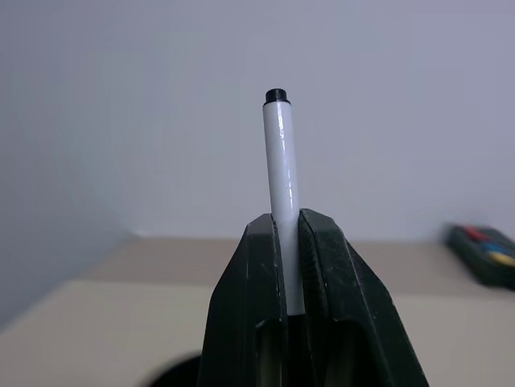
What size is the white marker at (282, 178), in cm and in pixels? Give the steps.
Real span ~ 6.8 cm
Edge pixels: (275, 89), (293, 314)
Apparent span = sqrt((293 - 275)**2 + (314 - 89)**2) = 226 px
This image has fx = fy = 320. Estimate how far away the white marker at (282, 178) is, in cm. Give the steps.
Depth = focal length * real span / apparent span = 320 * 6.8 / 226 = 9.6 cm
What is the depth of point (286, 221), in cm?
9.0
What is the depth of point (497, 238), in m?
0.532
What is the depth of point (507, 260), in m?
0.450
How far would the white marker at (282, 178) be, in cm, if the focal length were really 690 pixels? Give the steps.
Depth = focal length * real span / apparent span = 690 * 6.8 / 226 = 20.8 cm
